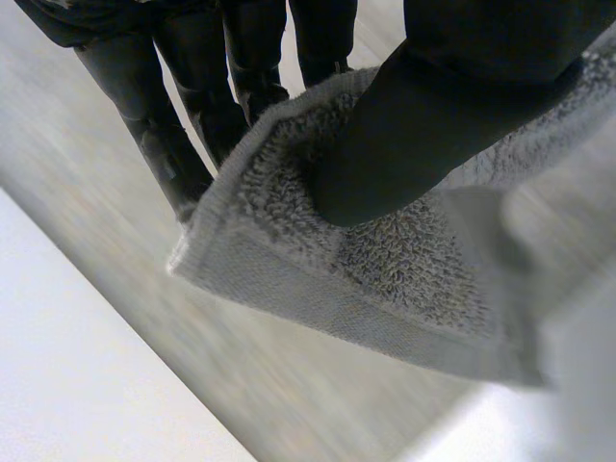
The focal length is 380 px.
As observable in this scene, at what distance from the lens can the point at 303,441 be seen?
571 millimetres

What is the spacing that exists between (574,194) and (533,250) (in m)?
0.100

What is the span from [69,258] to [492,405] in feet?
2.168

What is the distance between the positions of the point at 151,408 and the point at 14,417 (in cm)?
15.0

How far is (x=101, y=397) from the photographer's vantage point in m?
0.484

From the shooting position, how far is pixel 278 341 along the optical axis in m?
0.573

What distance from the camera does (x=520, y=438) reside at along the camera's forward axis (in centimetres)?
44.3

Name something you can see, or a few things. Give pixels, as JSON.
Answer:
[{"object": "towel", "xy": [385, 279]}]

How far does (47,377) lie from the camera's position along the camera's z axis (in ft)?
1.565

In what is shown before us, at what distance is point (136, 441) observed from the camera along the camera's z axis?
464mm

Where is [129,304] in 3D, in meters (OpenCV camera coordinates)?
(-0.280, 0.110, 0.587)

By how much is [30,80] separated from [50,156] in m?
0.127

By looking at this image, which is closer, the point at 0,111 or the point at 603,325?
the point at 603,325

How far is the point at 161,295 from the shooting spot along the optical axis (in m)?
0.584

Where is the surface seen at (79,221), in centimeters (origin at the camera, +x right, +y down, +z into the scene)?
(-36.2, -2.0, 59.2)

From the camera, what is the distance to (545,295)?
54.7 cm

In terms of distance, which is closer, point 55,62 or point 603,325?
point 603,325
